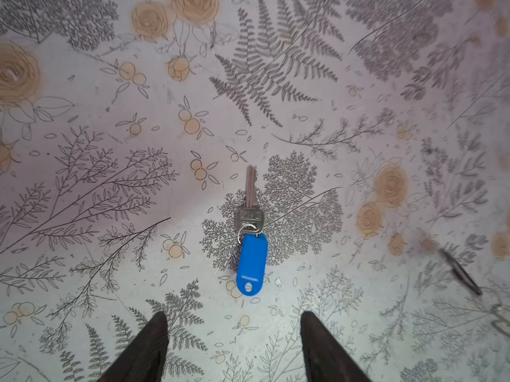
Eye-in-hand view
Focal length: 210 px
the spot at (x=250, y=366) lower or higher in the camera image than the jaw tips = lower
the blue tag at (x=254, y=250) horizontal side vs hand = right
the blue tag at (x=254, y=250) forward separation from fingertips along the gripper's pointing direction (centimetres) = 8
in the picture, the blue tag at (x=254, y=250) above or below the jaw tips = above
